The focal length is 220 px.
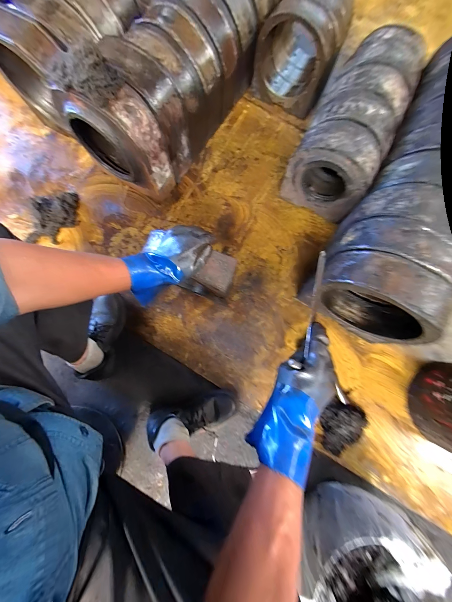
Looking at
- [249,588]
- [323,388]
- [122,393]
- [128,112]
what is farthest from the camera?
[122,393]

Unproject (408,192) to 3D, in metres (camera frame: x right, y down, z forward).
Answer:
(0.424, -0.251, 0.514)

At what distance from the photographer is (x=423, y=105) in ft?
2.063

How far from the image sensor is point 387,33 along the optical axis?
0.681 metres

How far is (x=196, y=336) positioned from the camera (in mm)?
734

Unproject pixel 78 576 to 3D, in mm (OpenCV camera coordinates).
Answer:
(-203, 381, 306)

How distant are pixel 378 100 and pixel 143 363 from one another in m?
1.024

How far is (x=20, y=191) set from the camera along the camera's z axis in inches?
32.02

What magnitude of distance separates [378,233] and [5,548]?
0.709 metres

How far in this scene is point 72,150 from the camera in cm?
86.4

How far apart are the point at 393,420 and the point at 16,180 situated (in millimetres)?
1553

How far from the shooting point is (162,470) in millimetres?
673

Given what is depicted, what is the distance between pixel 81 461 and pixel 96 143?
0.875m

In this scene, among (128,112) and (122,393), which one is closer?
(128,112)

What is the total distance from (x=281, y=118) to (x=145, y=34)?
547 mm

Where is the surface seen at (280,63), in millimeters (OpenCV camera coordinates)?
(208, -915, 853)

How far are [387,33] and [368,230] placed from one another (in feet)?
2.237

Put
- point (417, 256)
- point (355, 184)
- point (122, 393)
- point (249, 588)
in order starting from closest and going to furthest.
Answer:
point (249, 588) < point (417, 256) < point (355, 184) < point (122, 393)

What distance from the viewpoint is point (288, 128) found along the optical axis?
2.941 feet

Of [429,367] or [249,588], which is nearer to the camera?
[249,588]

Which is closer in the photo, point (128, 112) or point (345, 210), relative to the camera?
point (128, 112)

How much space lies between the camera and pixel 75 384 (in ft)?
2.336

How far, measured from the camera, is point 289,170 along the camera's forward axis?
0.703 metres
